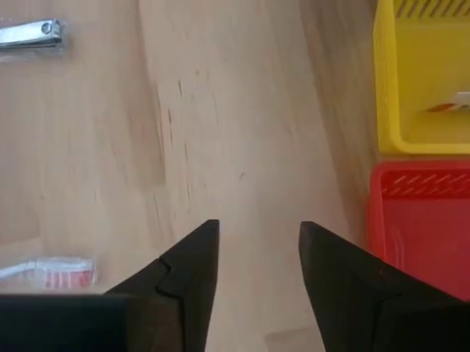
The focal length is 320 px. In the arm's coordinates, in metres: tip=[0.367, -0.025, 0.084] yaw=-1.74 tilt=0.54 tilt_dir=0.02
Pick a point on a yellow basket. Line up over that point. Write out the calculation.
Yellow basket: at (454, 44)
Going straight down, the gripper lands at: (268, 231)
Gap right in the picture ≈ 0.122 m
Gap up in the picture ≈ 0.120 m
Picture right, in the arm's axes = (cos(yaw), sin(yaw)) = (cos(-1.74), sin(-1.74)) = (-0.168, -0.986)
Picture up, in the arm's axes = (-sin(yaw), cos(yaw)) = (0.986, -0.168)
Move = gap right * picture right + gap up * picture up = 0.122 * (-0.168, -0.986) + 0.120 * (0.986, -0.168) = (0.098, -0.140) m
Goal = tip + move = (0.367, -0.025) + (0.098, -0.140) = (0.465, -0.165) m
Length of the move = sqrt(0.098^2 + (-0.140)^2) = 0.171 m
Lined up before moving (within 0.02 m)? 0.171 >= 0.02, so no
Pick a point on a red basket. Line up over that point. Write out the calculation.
Red basket: at (451, 206)
Going straight down, the gripper lands at: (268, 231)
Gap right in the picture ≈ 0.111 m
Gap up in the picture ≈ 0.015 m
Picture right, in the arm's axes = (cos(yaw), sin(yaw)) = (cos(-1.74), sin(-1.74)) = (-0.168, -0.986)
Picture up, in the arm's axes = (-sin(yaw), cos(yaw)) = (0.986, -0.168)
Move = gap right * picture right + gap up * picture up = 0.111 * (-0.168, -0.986) + 0.015 * (0.986, -0.168) = (-0.004, -0.112) m
Goal = tip + move = (0.367, -0.025) + (-0.004, -0.112) = (0.363, -0.137) m
Length of the move = sqrt((-0.004)^2 + (-0.112)^2) = 0.112 m
Lined up before moving (within 0.02 m)? 0.112 >= 0.02, so no
